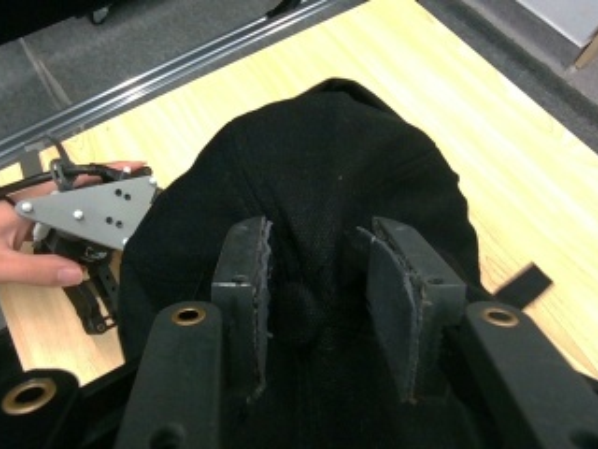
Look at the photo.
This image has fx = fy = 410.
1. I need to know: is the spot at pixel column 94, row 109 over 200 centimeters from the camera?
no
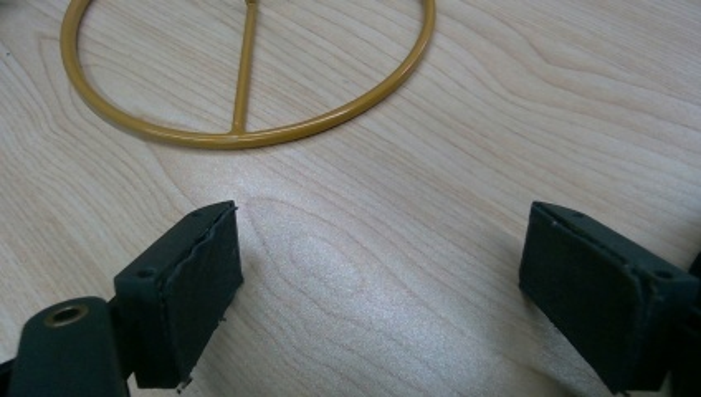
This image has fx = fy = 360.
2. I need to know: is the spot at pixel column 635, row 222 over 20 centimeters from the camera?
no
